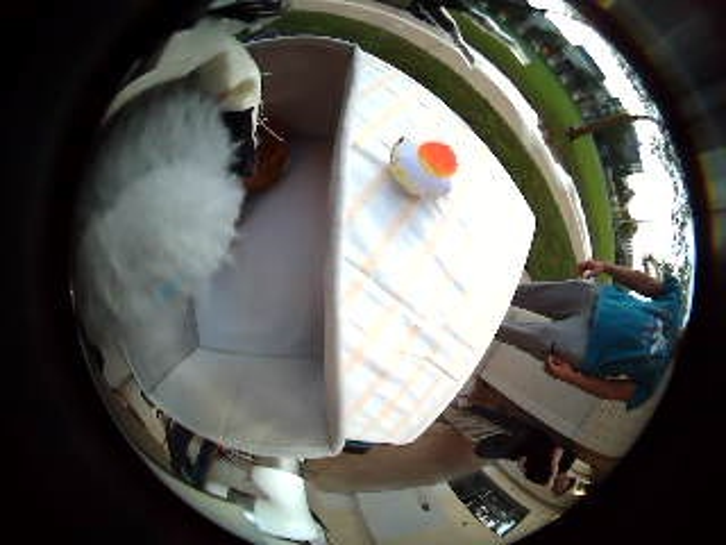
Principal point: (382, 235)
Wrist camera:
Prompt: How much distance separates the camera from the surface at (280, 387)?
Response: Around 158mm

Prompt: Is the surface at (264, 314) located more distant from the camera compared to the surface at (434, 112)? Write 1 for yes and 0 for no.
Response: 0

Prompt: From where this photo was taken, how far away is the surface at (436, 253)?
Response: Around 281mm

Prompt: Depth of the surface at (434, 250) from the viewer?
Response: Around 279mm

Prompt: What's the length of the vector from the surface at (264, 314) to the surface at (280, 387)?
Response: Around 99mm

Prompt: Estimate the distance that separates the surface at (434, 250) and the surface at (416, 198).
Response: Around 92mm

